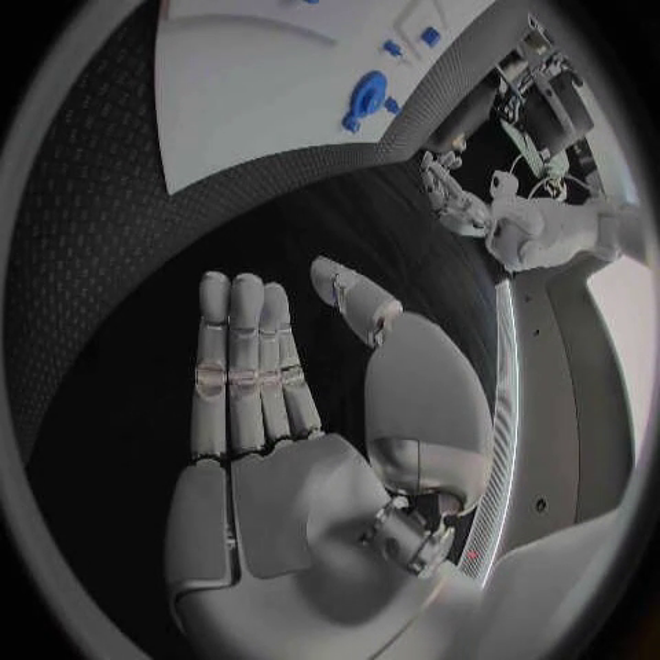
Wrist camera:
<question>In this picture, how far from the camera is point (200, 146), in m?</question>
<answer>0.099 m</answer>
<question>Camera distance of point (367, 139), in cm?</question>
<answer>28.0 cm</answer>
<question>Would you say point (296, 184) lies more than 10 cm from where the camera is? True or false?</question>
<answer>True</answer>
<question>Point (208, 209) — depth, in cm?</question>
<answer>16.2 cm</answer>
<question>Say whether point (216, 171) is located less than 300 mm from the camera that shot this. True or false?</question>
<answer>True</answer>
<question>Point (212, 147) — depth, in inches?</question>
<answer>4.3 in</answer>
